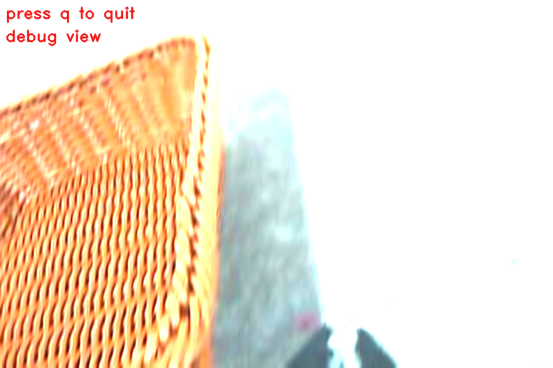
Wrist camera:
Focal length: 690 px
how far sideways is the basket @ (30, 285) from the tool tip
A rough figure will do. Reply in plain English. The lateral shift required before the jaws line up with the basket @ (30, 285) is 161mm to the left.
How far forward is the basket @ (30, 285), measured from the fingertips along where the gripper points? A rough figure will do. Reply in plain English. Measured along the approach axis, the fingertips are short of the basket @ (30, 285) by 200mm.
